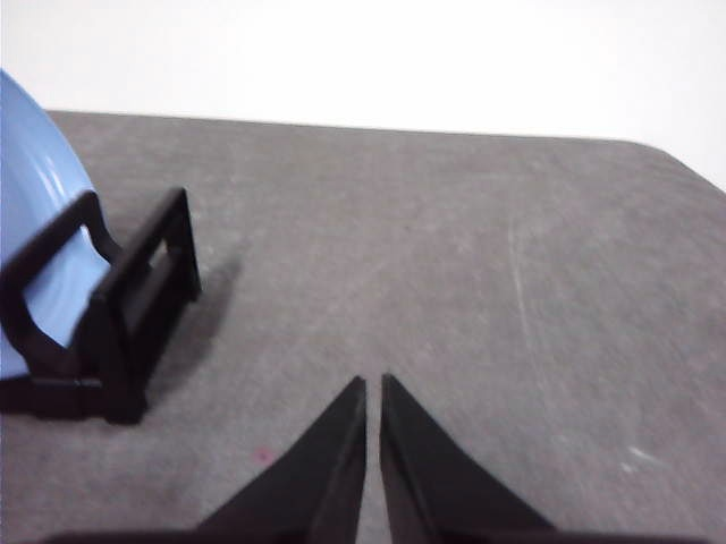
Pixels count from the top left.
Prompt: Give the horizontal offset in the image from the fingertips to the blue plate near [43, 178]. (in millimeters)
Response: left 207 millimetres

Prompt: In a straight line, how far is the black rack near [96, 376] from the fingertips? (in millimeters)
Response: around 196 millimetres

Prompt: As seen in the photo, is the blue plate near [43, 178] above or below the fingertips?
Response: above

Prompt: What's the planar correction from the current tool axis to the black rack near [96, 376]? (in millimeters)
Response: left 139 millimetres; down 72 millimetres

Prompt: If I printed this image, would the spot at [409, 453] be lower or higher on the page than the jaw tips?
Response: lower

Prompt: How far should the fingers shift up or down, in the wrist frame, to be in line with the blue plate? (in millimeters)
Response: up 9 millimetres

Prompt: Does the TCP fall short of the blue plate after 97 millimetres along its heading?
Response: yes

